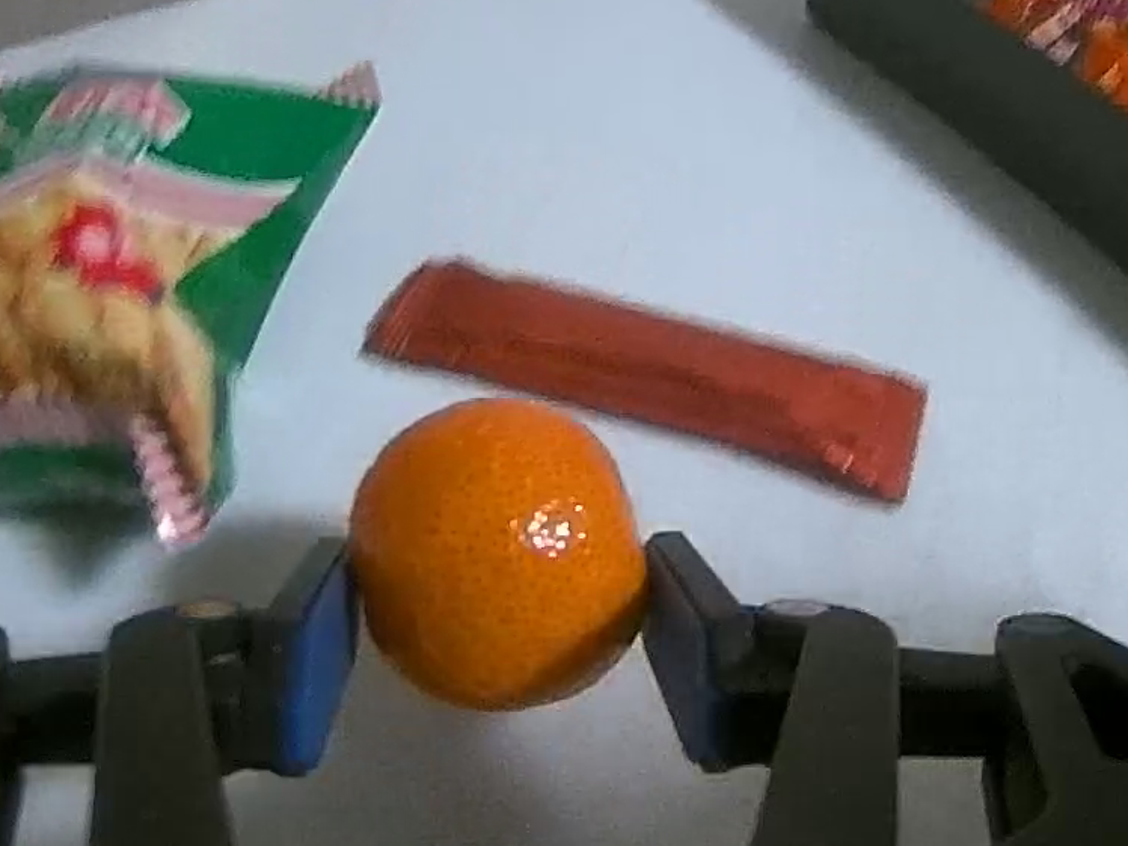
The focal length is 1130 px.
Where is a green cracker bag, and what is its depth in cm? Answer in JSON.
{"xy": [68, 264], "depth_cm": 17.7}
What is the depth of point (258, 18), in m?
0.381
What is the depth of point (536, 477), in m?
0.130
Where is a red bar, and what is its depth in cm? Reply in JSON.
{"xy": [641, 377], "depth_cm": 22.7}
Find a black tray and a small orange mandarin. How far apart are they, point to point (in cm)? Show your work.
Black tray: at (1078, 145), depth ≈ 26.5 cm
Small orange mandarin: at (498, 551), depth ≈ 12.5 cm
Offset in the image plane ≈ 16.7 cm
Depth offset = 26.5 - 12.5 = 14.0 cm
Straight-line distance = √(offset in the image plane² + depth offset²) = √(16.7² + 14.0²) = 21.8 cm
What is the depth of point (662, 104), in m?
0.328
